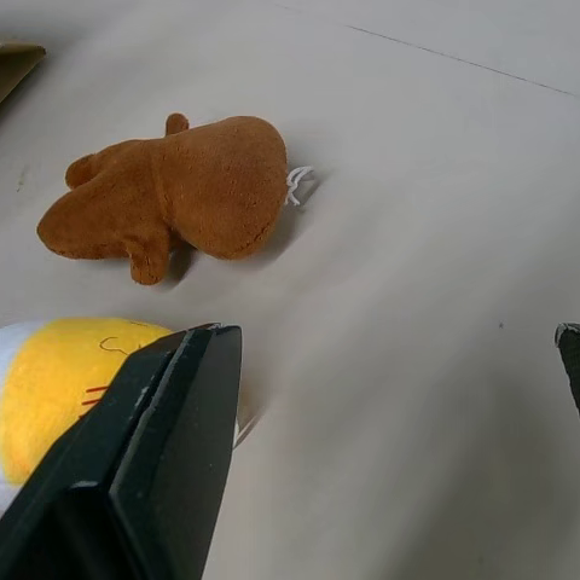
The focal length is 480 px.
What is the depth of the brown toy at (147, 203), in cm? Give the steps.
Actual span ≈ 10.6 cm
Edge pixels: (39, 235), (287, 163)
Span in pixels = √((287 - 39)² + (235 - 163)²) = 258 px
Distance = focal length × actual span / span in pixels = 480 × 10.6 / 258 = 19.7 cm
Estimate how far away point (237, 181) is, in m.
0.188
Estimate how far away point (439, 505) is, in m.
0.145
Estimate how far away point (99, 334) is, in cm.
15.1
